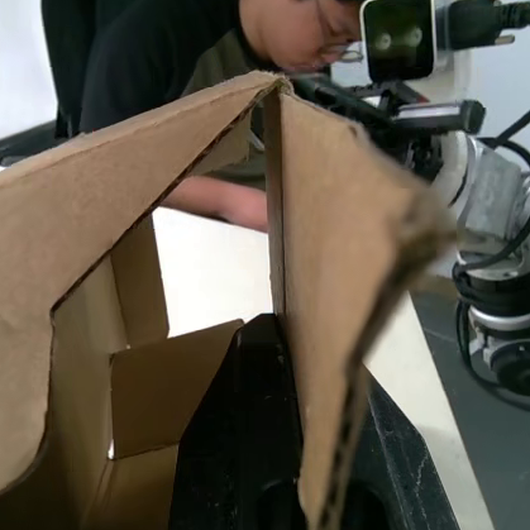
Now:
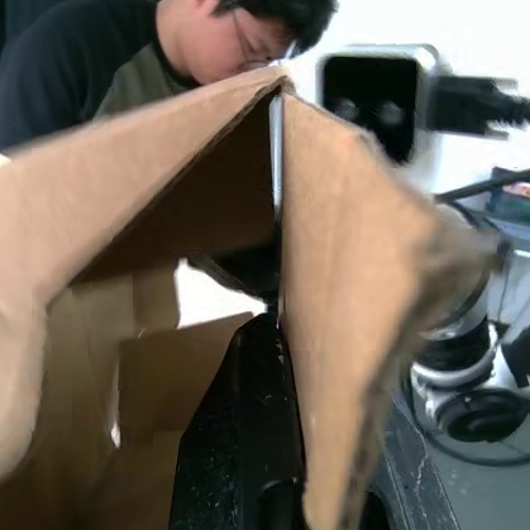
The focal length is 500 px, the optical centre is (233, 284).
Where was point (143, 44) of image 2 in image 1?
[226, 30]
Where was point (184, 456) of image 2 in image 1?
on the gripper
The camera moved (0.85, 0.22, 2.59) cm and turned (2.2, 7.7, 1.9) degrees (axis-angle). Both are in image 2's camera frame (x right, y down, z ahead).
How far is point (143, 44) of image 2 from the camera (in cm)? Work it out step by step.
In image 1: (226, 30)
Lens distortion: small
Without the rotation = (226, 30) rotated by (-2.2, -7.7, -1.9) degrees = (151, 52)
Parallax in x = 151 - 143 = 8 px, too small to triangulate
Estimated depth: about 83.9 cm
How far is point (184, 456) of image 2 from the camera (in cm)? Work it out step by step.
In image 1: it moves with the camera, so can't triangulate
Estimated depth: about 6.2 cm
